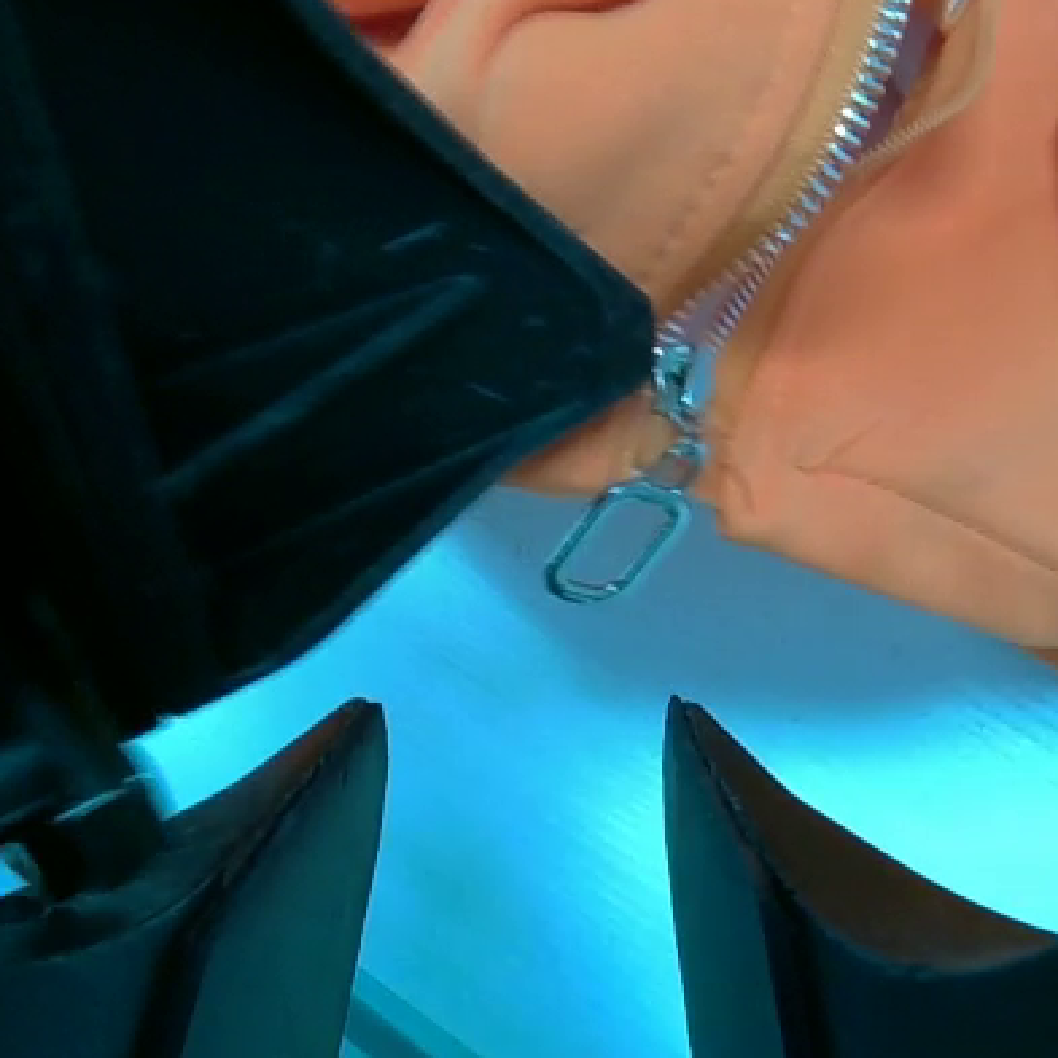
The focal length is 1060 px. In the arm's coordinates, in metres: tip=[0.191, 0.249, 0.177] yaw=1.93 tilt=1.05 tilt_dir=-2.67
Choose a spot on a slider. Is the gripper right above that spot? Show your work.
Slider: pixel (674, 383)
Spot straight below the gripper: (646, 750)
Offset right in the picture ≈ 0.022 m
Offset up in the picture ≈ 0.048 m
Picture right, in the arm's axes = (cos(yaw), sin(yaw)) = (cos(1.93), sin(1.93)) = (-0.352, 0.936)
Picture up, in the arm's axes = (-sin(yaw), cos(yaw)) = (-0.936, -0.352)
Move = offset right · picture right + offset up · picture up = 0.022 · (-0.352, 0.936) + 0.048 · (-0.936, -0.352) = (-0.053, 0.004) m
Target = tip + move = (0.191, 0.249) + (-0.053, 0.004) = (0.138, 0.253) m
Length of the move = √((-0.053)² + 0.004²) = 0.053 m
Lined up (within 0.02 m)? 0.053 ≥ 0.02, so no
